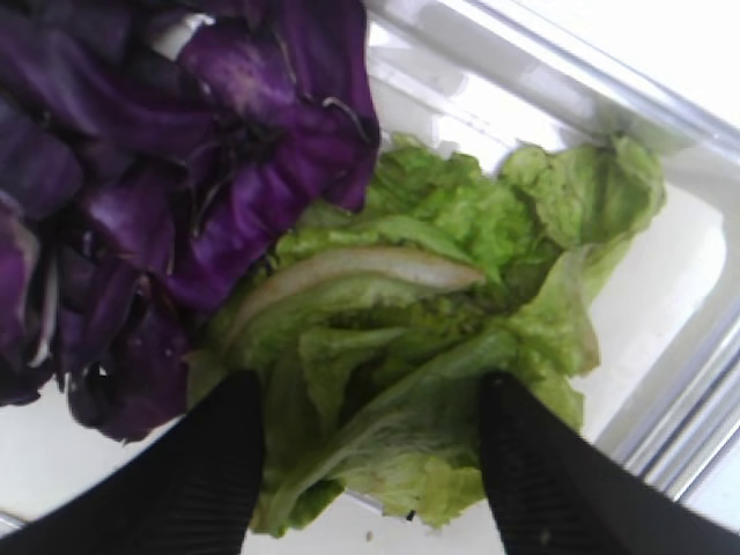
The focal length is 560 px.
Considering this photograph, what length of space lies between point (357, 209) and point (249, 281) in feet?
0.10

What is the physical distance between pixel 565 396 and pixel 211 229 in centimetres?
8.5

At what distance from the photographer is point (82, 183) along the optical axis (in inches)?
4.78

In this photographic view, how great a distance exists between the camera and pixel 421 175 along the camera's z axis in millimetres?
126

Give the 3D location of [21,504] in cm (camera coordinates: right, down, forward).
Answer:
(-10.9, 7.6, 17.5)

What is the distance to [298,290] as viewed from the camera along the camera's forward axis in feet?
0.39

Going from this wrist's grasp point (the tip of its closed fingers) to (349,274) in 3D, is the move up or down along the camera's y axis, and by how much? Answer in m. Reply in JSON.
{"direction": "up", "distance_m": 0.030}

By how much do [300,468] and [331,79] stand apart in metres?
0.09

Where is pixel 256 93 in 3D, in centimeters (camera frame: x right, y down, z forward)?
(-2.6, -3.7, 12.6)

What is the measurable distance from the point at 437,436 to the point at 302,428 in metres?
0.03

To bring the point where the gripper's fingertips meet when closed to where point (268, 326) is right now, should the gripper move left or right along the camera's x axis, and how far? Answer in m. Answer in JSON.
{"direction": "left", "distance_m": 0.023}

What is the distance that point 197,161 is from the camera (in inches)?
4.65

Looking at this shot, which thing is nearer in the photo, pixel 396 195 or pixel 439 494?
pixel 396 195

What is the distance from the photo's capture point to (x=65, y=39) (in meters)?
0.11

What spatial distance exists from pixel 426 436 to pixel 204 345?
2.16 inches

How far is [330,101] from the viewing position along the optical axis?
11.9cm

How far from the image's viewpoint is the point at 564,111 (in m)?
0.13

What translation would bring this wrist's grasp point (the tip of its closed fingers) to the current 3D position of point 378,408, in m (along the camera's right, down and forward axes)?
(0.001, -0.001, 0.003)

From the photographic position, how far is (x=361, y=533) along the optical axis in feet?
0.57

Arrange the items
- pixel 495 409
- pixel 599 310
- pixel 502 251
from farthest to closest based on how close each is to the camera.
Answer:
pixel 599 310
pixel 502 251
pixel 495 409

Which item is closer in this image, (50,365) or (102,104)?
(102,104)

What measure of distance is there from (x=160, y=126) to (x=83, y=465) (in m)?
0.11

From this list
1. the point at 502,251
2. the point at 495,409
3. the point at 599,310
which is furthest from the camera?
the point at 599,310

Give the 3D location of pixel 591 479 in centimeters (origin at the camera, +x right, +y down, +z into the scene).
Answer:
(3.0, 3.0, 7.8)

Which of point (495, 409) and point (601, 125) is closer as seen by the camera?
point (495, 409)

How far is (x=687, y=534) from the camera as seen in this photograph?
0.211 ft

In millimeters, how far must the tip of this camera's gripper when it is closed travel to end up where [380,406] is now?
4
